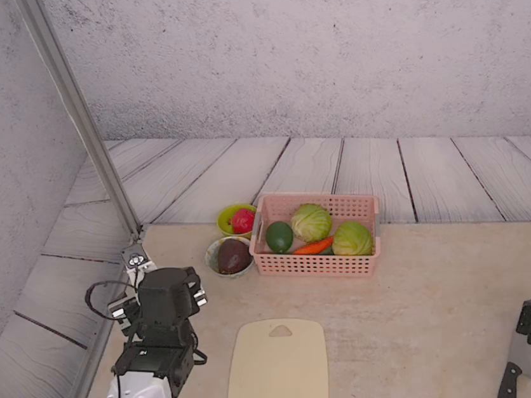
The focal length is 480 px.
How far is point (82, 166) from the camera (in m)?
1.050
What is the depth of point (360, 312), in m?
1.067
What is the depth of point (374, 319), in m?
1.056
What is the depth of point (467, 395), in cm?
93.0
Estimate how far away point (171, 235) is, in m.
1.247
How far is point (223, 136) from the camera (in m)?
1.080
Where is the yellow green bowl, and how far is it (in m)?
(225, 222), 1.201 m
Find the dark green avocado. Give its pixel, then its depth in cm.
(277, 235), 116.8 cm
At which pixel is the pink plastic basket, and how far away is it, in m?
(309, 235), 1.148 m
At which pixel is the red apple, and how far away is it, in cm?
(242, 219), 116.5 cm
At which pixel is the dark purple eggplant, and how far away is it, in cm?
(234, 258), 108.2 cm
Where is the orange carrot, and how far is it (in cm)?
(315, 247), 117.4 cm
